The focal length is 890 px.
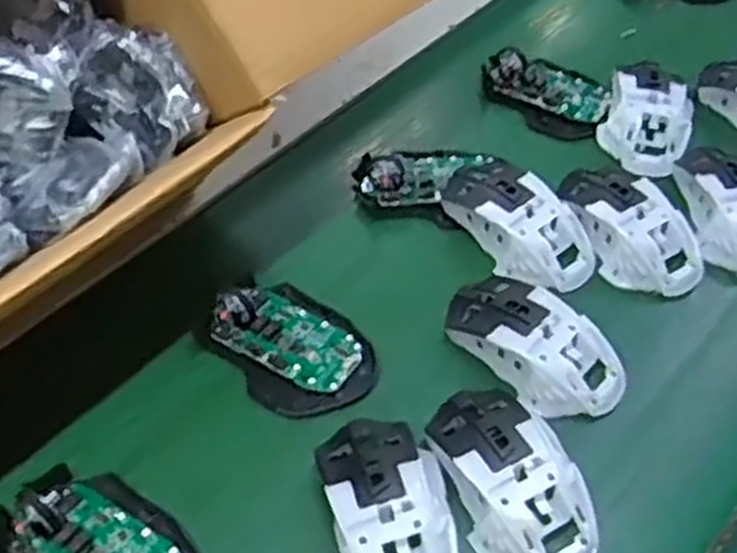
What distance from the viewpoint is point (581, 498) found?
46.1 centimetres

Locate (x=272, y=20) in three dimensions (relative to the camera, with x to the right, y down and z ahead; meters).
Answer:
(-0.052, -0.140, 0.495)

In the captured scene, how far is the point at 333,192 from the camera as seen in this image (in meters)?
0.650

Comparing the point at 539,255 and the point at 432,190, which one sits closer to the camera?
the point at 539,255

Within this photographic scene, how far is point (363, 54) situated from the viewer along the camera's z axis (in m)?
0.755

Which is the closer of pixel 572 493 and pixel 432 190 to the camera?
pixel 572 493

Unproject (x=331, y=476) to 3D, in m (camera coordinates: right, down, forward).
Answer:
(-0.019, 0.105, 0.473)

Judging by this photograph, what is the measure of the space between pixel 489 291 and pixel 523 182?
0.087 m

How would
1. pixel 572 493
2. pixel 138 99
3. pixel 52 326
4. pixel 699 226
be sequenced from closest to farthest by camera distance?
1. pixel 572 493
2. pixel 138 99
3. pixel 699 226
4. pixel 52 326

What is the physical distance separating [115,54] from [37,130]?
0.059 metres

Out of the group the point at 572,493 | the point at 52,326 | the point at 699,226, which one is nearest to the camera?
the point at 572,493

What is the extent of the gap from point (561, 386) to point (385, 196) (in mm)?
191

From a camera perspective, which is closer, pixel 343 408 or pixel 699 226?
pixel 343 408

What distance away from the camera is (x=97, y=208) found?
0.480 m

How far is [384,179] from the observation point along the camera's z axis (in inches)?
24.44

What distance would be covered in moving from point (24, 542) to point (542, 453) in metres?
0.270

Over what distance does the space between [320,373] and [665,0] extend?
47.2 centimetres

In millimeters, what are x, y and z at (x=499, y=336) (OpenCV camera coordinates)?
(77, 35, 517)

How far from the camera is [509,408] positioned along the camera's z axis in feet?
1.609

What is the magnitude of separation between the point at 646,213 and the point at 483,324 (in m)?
0.139

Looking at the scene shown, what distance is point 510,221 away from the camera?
0.567m

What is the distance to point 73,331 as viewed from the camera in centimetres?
77.3

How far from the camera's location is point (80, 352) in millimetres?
778
